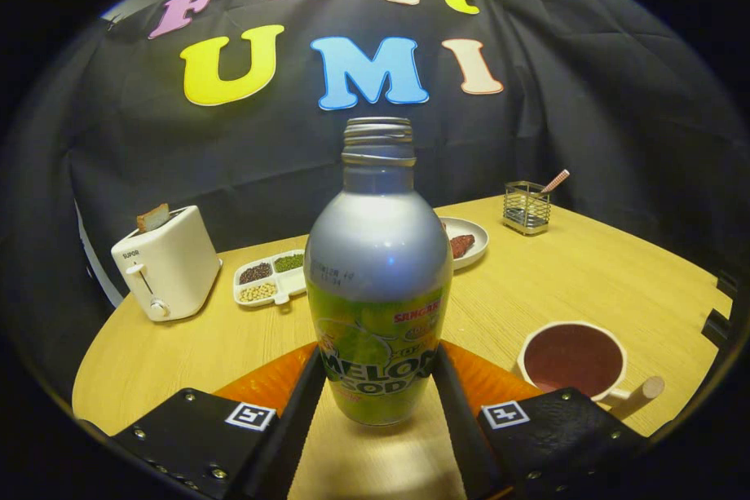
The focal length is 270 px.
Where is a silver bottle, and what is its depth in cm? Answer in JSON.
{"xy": [378, 264], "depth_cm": 8.4}
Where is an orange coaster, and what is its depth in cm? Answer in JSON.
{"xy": [262, 383], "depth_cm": 9.2}
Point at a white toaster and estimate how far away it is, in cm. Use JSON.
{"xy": [169, 264], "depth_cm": 30.2}
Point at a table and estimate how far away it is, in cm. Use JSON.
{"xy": [584, 280], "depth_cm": 29.4}
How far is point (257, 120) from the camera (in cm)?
54.0
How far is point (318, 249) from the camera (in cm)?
9.2
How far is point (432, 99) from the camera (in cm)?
65.7
